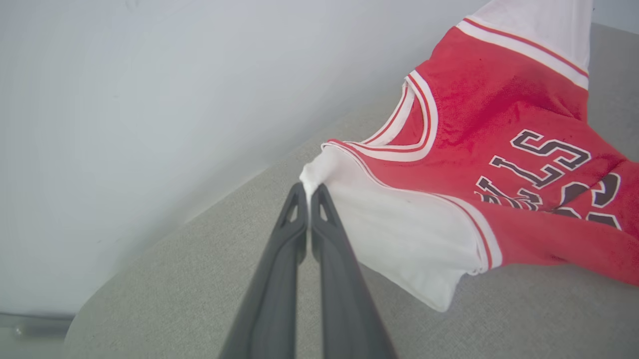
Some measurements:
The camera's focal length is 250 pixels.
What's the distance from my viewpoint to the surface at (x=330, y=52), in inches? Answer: 19.9
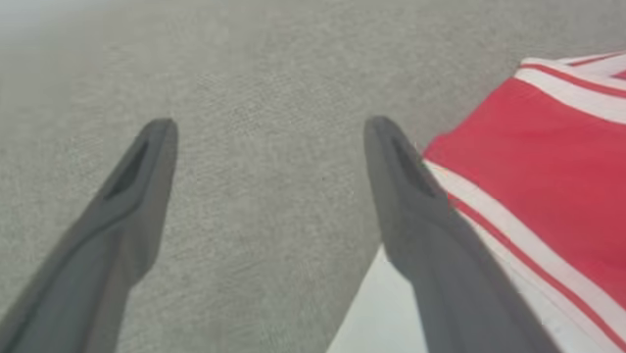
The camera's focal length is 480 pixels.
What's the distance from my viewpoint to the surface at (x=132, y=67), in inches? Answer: 11.5
